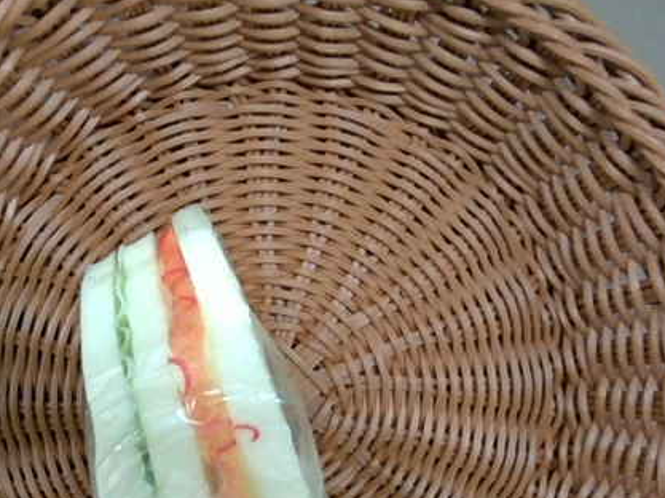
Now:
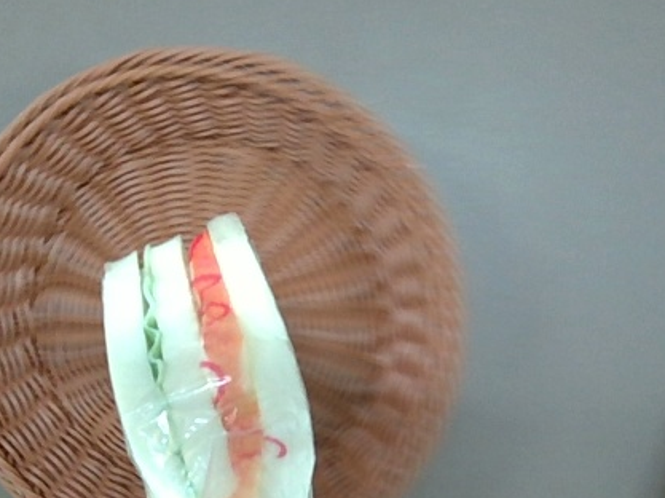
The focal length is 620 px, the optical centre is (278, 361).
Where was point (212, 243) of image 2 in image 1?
moved
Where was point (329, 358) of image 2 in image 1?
[464, 481]
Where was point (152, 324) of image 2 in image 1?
moved
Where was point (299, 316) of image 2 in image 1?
[430, 409]
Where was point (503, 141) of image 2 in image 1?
out of view
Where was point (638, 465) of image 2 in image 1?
out of view
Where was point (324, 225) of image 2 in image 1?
[497, 269]
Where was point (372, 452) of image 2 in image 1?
out of view
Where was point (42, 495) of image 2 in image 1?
out of view
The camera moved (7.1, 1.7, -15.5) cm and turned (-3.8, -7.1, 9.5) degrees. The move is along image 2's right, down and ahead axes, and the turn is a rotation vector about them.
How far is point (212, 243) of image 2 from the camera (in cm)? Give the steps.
In image 1: it moved, so can't triangulate
Depth: about 18.7 cm
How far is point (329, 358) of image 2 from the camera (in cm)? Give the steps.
In image 1: (464, 481)
Lens distortion: small
Corrected for the turn = (464, 481) rotated by (3.8, 7.1, -9.5) degrees = (564, 404)
Parallax in x = 564 - 329 = 235 px
Pixels from centre = 564 - 278 = 286 px
Depth = (focal length * move right - pixels from centre * move ahead) / parallax = (620 * 7.1 - 286 * (-15.5)) / 235 = (4402 - (-4433)) / 235 = 8835 / 235 = 37.6 cm
